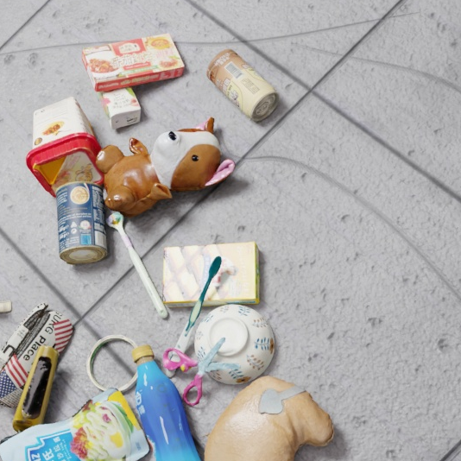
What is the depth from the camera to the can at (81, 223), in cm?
122.5
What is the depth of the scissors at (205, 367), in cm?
109.0
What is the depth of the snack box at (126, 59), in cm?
128.6
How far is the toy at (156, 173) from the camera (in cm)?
119.7
